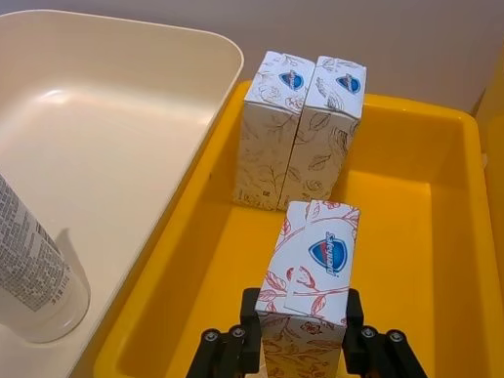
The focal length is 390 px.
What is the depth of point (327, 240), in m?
0.16
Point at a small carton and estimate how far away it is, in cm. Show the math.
Location: (332, 106)
Edges: (298, 131), (349, 144)
Size in pixels = √((349 - 298)² + (144 - 131)²) = 53 px
Physical size ≈ 3.3 cm
Depth = focal length · physical size / size in pixels = 390 · 3.3 / 53 = 24.3 cm
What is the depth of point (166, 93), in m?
0.38
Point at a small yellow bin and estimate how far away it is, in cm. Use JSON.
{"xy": [424, 277], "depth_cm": 27.4}
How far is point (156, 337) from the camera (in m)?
0.20
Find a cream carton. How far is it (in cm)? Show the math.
Location: (302, 299)
Edges: (262, 287), (346, 297)
Size in pixels = √((346 - 262)² + (297 - 287)²) = 85 px
Physical size ≈ 3.4 cm
Depth = focal length · physical size / size in pixels = 390 · 3.4 / 85 = 15.6 cm
